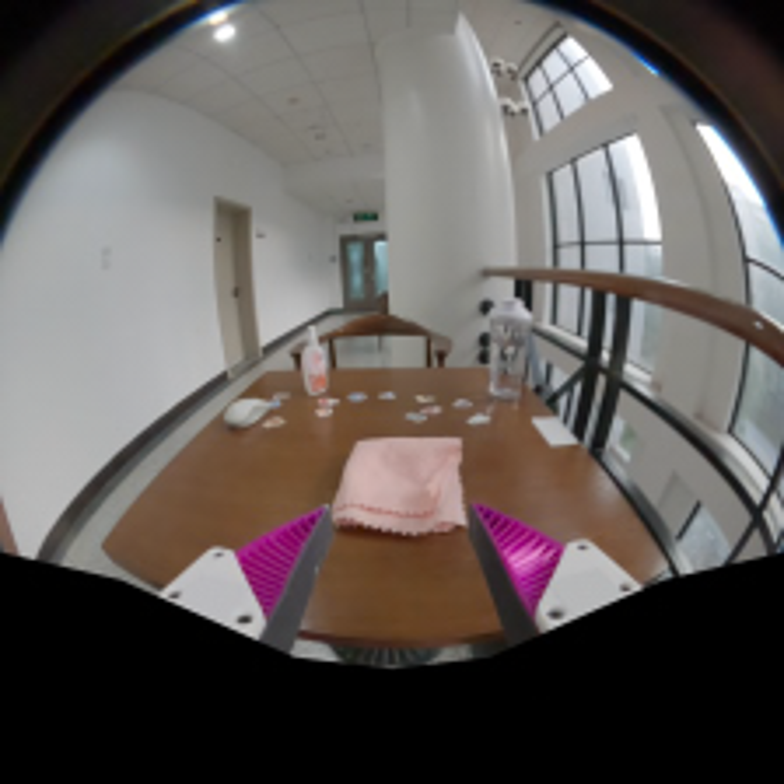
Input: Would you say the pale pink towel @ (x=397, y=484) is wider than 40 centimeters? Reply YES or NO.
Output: NO.
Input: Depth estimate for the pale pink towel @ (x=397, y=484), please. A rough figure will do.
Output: 37 centimeters.
